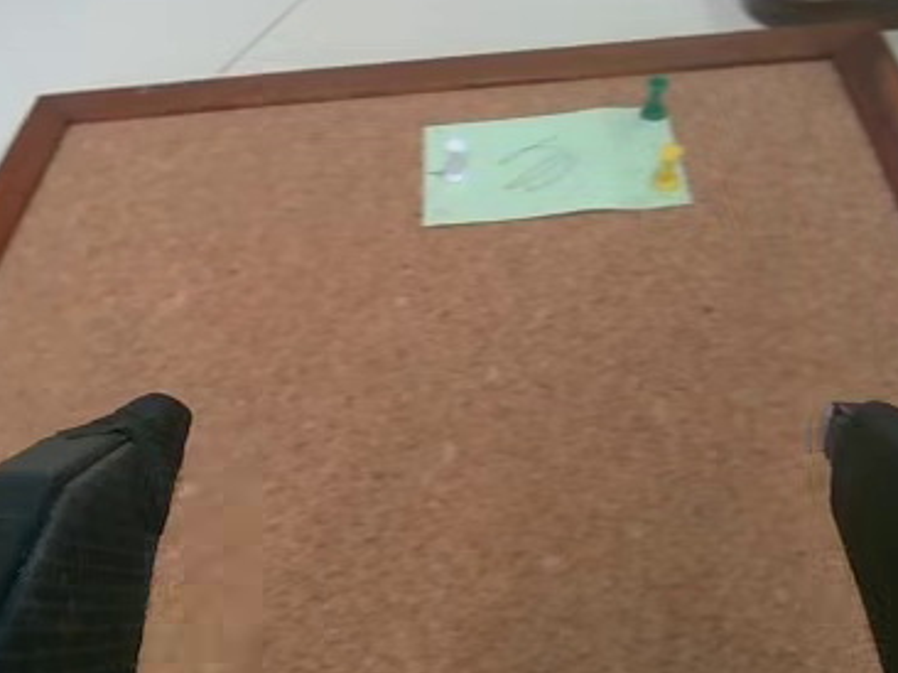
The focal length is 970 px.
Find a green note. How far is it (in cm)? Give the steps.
Pixel: (575, 163)
Edges: (426, 174), (659, 156)
Size in pixels = √((659 − 426)² + (174 − 156)²) = 234 px
Physical size ≈ 6.8 cm
Distance from the camera = focal length × physical size / size in pixels = 970 × 6.8 / 234 = 28.2 cm
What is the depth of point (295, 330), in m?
0.251
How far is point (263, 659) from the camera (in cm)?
18.9
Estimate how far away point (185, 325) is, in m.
0.259
